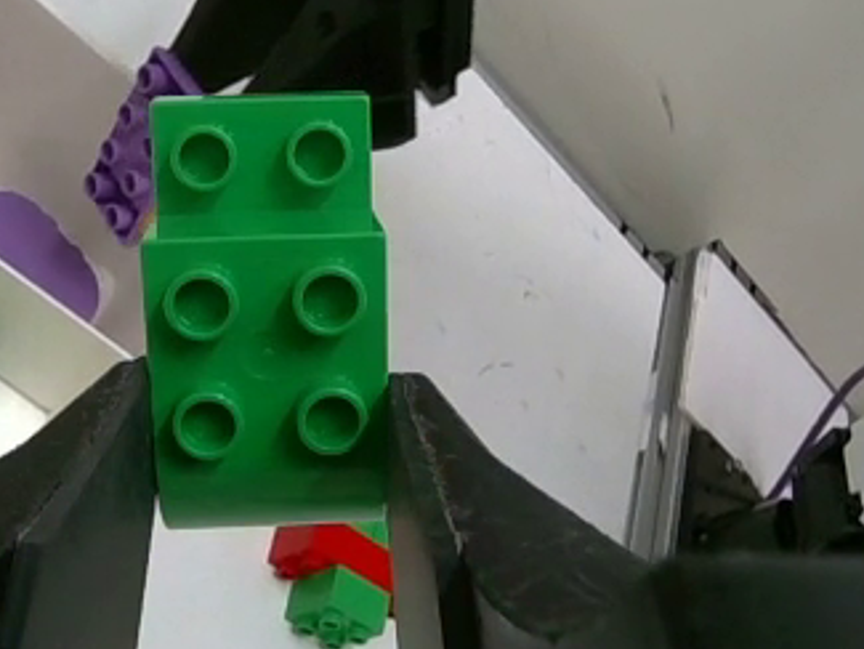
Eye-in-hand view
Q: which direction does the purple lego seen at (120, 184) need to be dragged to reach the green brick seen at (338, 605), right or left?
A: right
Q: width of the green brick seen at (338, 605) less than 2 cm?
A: no
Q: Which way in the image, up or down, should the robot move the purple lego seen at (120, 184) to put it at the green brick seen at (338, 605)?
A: down
